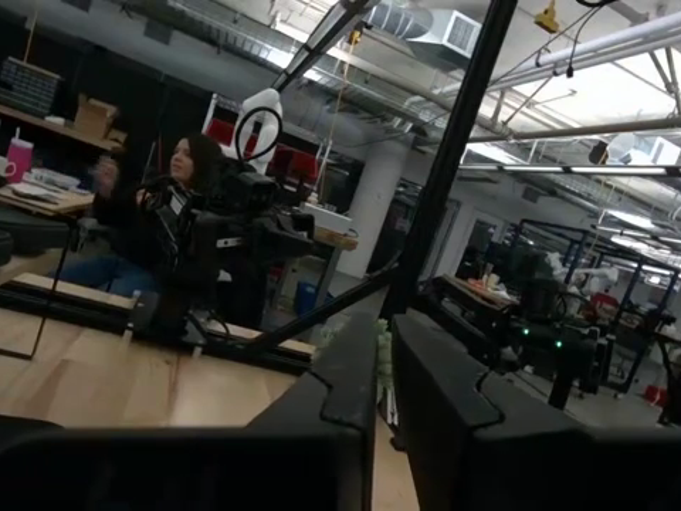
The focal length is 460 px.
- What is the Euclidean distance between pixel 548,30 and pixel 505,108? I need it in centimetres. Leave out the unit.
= 159.7
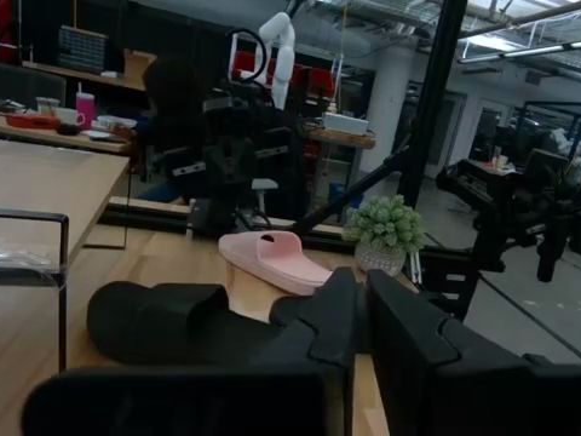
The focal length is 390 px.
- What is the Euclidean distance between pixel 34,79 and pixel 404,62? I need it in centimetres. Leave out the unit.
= 330.0
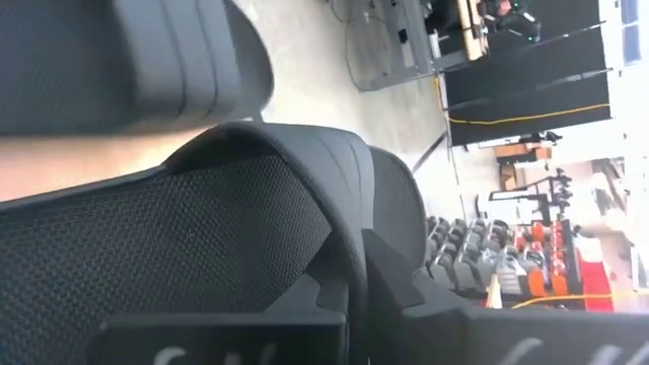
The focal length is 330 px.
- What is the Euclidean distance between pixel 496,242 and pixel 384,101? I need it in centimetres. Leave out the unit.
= 147.7
